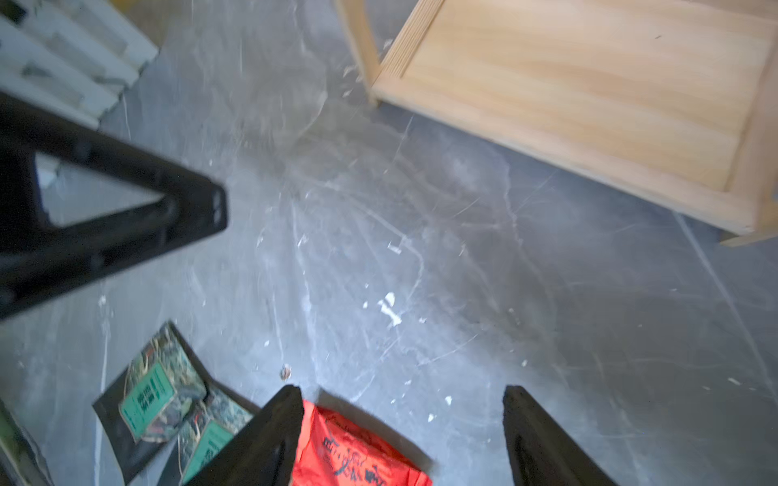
**Question:** What is the forward (approach-axis) distance from the jaw tips to the red bag at (344,456)? Give it in centimeters.
**Answer:** 4.2 cm

**Question:** What is the forward (approach-axis) distance from the jaw tips to the edge-on tea bag at (142,409)? Give it in centimeters.
**Answer:** 8.6 cm

**Question:** how far is the edge-on tea bag at (142,409) off the gripper centerline, left or right? Give it in centimeters.
**Answer:** 22.1 cm to the left

**Question:** Work out how much the end effector should move sideways and vertically to point at the red bag at (344,456). Give it in centimeters.
**Answer:** 3.7 cm to the left and 11.4 cm down

